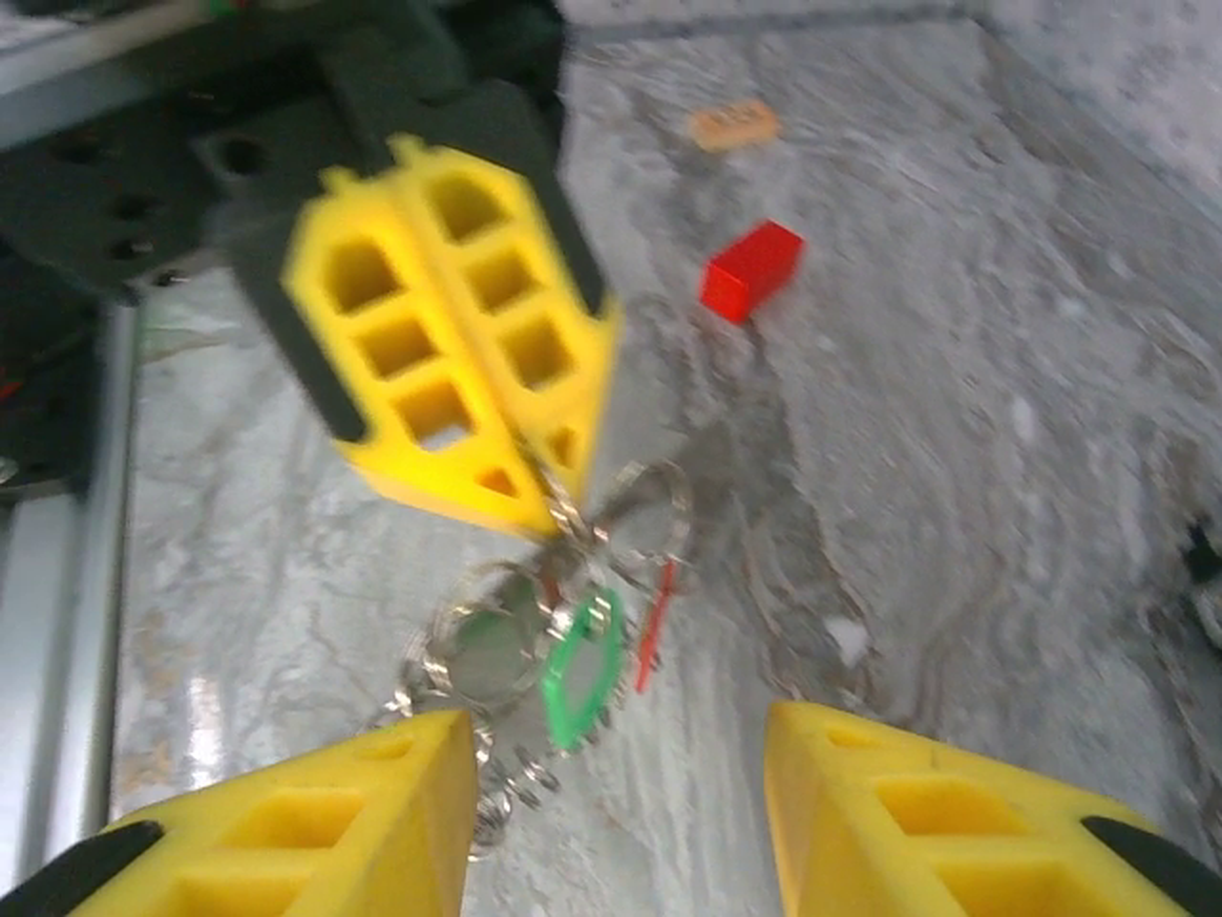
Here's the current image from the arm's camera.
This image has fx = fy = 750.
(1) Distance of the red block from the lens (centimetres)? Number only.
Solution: 41.8
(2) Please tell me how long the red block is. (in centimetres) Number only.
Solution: 6.7
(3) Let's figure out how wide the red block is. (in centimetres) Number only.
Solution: 3.6
